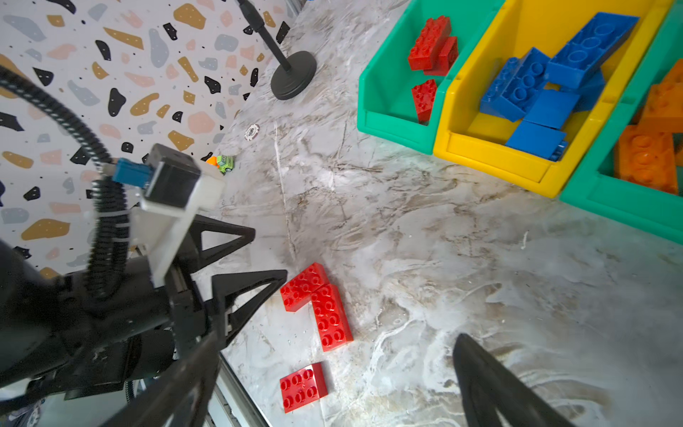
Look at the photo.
[request] On the wrist camera, does the arm need to shift up or down to be pointed dead at the yellow container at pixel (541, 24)?
[reply] up
[request] need to line the fingers up with the green bin at pixel (387, 116), which way, left or right?
[reply] right
[request] Depth to the yellow container, please. Give it in cm. Roughly is fine.
[reply] 26 cm
[request] fingertips to the green bin at pixel (387, 116), forward component along the approach axis only, in cm? Roughly is fine.
[reply] 27 cm
